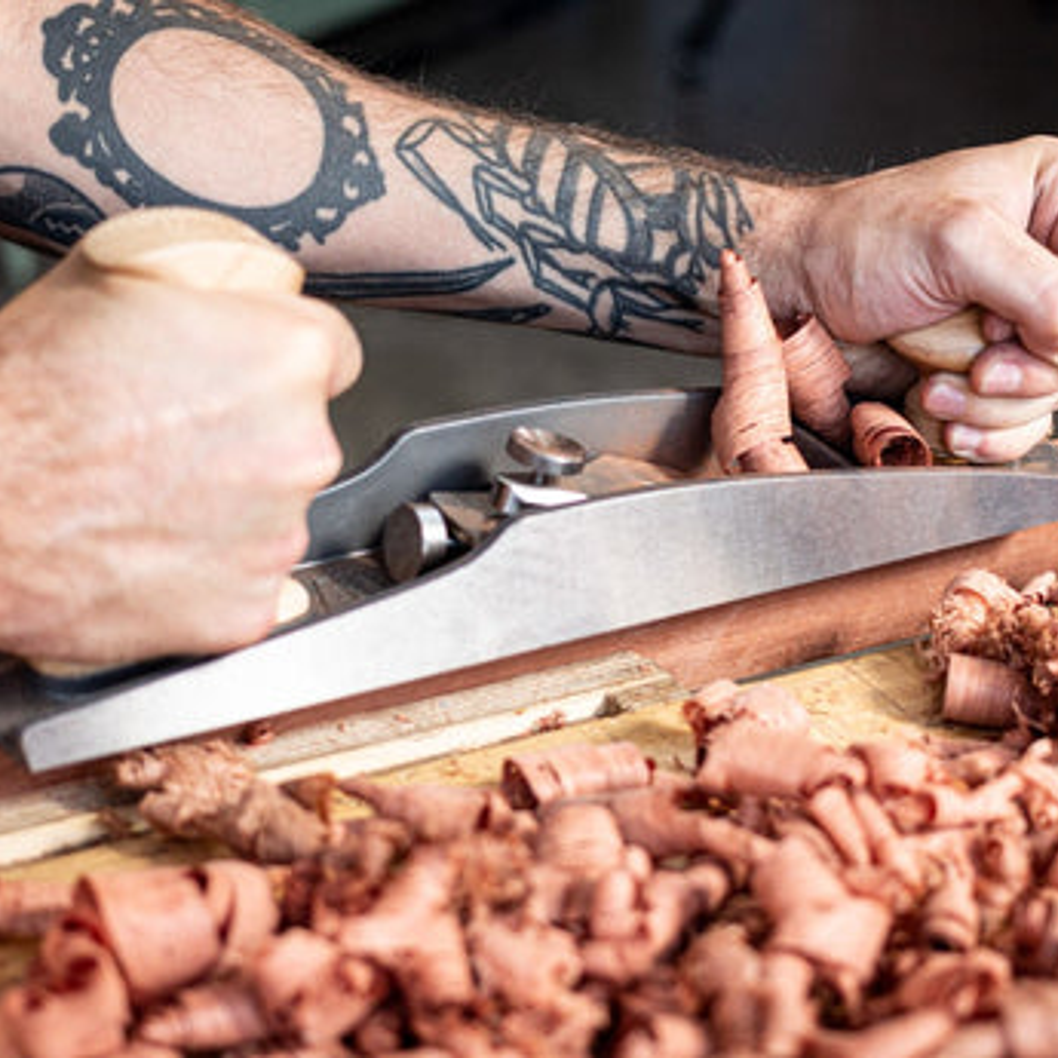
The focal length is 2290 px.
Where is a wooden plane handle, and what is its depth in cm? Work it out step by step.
Position in the image: (191, 268)
Opposite edges: (185, 207), (277, 624)
Span in the image = √((277 - 185)² + (624 - 207)²) = 427 px
Physical span ≈ 11.7 cm
Distance from the camera = focal length · physical span / span in the image = 2290 · 11.7 / 427 = 62.7 cm
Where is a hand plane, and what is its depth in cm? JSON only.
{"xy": [522, 565], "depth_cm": 69.4}
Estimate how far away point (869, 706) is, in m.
0.713
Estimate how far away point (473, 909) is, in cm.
58.6
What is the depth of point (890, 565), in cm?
76.7
